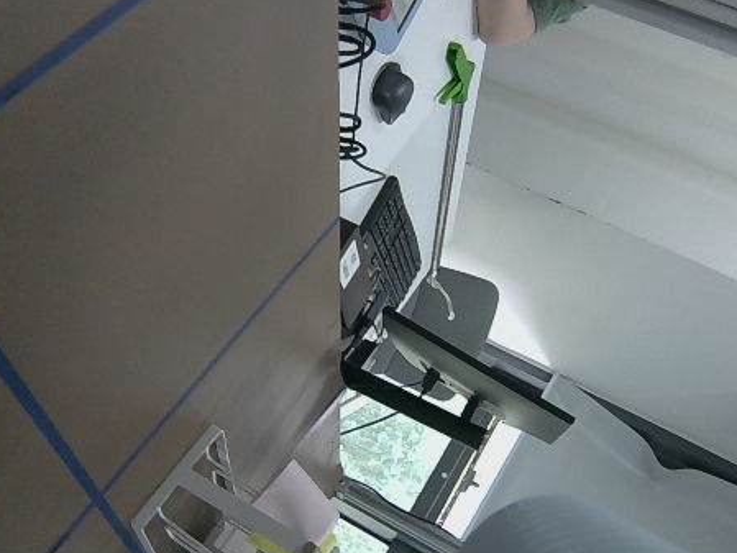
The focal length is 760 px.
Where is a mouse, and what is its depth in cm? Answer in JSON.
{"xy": [394, 87], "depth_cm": 106.7}
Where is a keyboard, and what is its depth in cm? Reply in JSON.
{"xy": [388, 230], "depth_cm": 135.4}
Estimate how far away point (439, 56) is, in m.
1.242
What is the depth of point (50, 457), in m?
0.572
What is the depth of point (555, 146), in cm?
253.8
